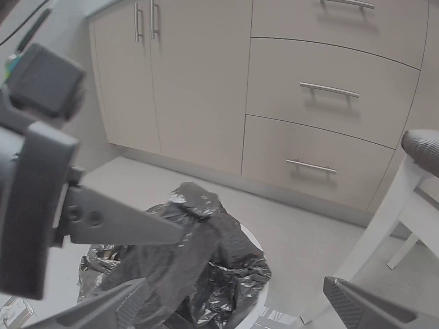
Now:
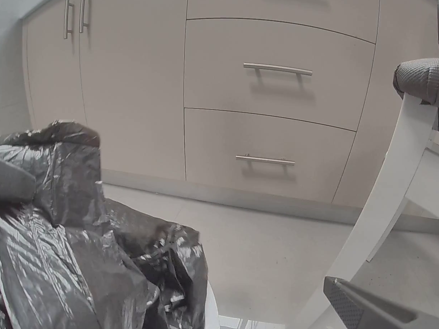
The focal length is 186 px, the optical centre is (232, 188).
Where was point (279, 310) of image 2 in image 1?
[304, 294]
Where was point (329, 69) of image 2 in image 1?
[375, 91]
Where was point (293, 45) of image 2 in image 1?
[344, 68]
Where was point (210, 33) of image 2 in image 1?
[271, 52]
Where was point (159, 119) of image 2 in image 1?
[222, 122]
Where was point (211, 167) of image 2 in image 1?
[264, 166]
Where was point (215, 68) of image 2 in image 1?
[275, 83]
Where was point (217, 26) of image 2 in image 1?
[278, 46]
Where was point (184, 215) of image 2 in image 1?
[235, 204]
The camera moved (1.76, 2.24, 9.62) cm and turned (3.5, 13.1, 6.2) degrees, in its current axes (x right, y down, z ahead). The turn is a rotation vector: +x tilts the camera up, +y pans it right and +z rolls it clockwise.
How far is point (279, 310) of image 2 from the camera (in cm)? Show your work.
Match in image 1: (304, 294)
Lens distortion: too large to triangulate
Estimated depth: about 35.5 cm
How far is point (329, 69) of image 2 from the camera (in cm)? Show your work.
Match in image 1: (375, 91)
Lens distortion: too large to triangulate
Estimated depth: about 35.3 cm
